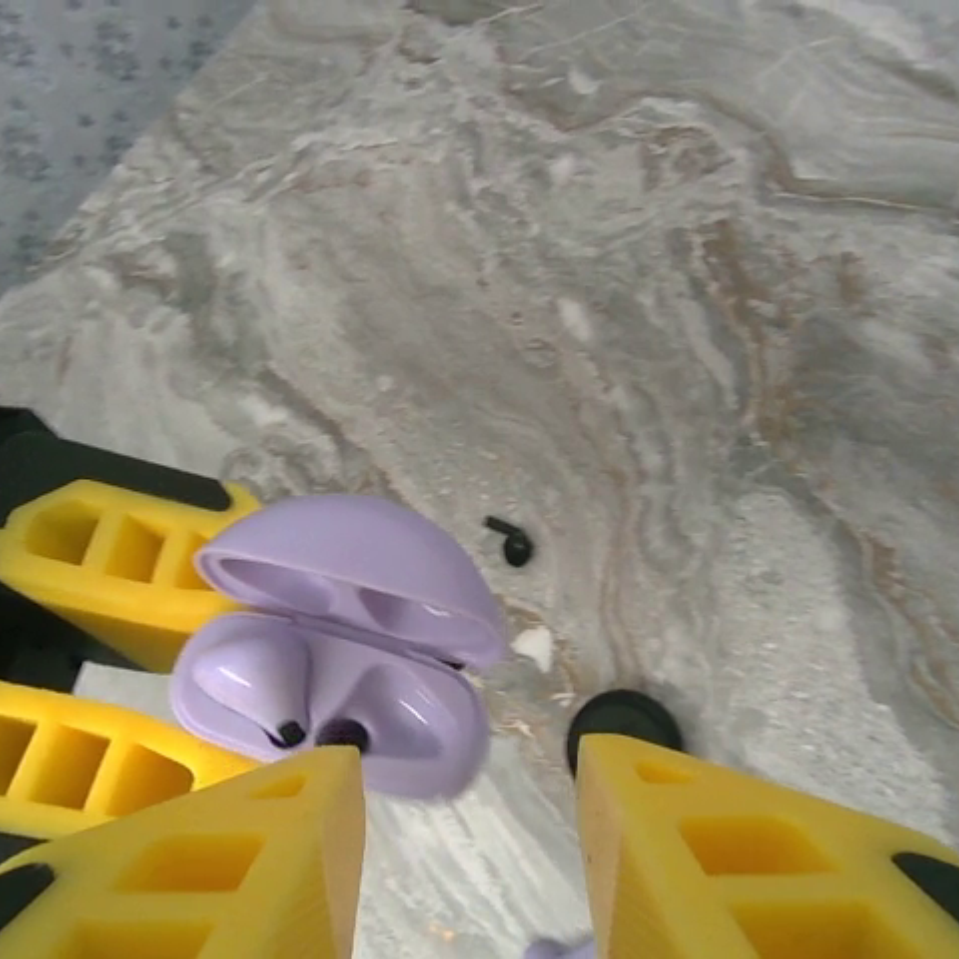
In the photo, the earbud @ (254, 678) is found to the left of the gripper.
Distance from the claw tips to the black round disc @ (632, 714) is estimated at 24.7 centimeters.
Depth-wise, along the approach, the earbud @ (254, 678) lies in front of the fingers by 1.9 centimeters.
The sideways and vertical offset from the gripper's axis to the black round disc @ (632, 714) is 7.1 centimeters to the right and 15.3 centimeters down.
